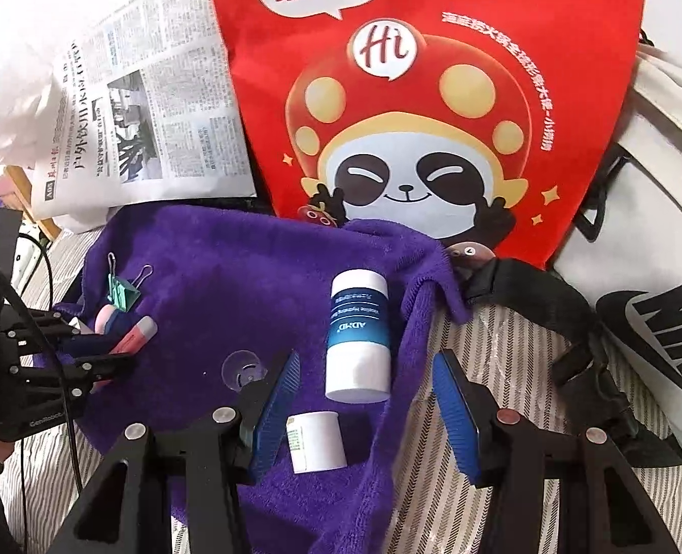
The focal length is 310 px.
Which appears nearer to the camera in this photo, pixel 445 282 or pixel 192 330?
pixel 445 282

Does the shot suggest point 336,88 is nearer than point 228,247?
Yes

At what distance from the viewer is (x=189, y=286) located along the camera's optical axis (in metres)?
0.241

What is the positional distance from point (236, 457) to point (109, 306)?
0.780 ft

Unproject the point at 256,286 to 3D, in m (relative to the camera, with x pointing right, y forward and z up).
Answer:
(-0.064, 0.231, -0.007)

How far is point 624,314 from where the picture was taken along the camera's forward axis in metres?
0.132

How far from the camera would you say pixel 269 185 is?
8.95 inches

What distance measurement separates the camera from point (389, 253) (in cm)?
19.5

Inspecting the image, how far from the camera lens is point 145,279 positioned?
0.255 metres

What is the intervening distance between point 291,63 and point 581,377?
0.247 metres

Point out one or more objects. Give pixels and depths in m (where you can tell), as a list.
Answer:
- white Nike bag (674, 337)
- black strap (537, 296): 0.179 m
- white jar (317, 441): 0.138 m

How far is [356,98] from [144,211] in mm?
247

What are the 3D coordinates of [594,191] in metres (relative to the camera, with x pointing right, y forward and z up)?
(0.150, 0.135, 0.052)

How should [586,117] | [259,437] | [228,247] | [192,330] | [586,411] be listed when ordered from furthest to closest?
[228,247]
[192,330]
[586,411]
[586,117]
[259,437]

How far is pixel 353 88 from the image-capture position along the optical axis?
14.5cm

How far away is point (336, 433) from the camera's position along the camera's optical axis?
145 millimetres

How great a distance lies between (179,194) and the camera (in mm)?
243

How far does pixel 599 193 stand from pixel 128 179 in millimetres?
378
